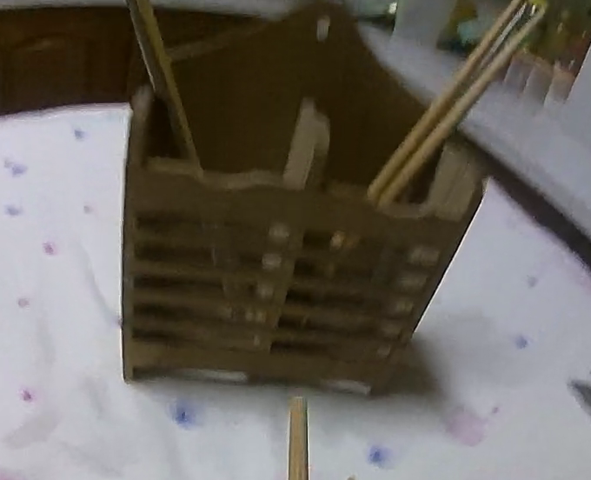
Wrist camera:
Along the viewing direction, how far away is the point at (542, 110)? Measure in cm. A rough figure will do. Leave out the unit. 99
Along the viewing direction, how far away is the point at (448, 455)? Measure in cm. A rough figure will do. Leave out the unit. 26
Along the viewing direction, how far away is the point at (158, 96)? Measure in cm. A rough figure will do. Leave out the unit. 22
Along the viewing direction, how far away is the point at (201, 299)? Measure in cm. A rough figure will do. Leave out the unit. 23
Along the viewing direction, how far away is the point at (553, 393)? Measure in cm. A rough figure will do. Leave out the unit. 33
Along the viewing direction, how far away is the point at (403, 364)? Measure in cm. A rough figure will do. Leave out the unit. 31
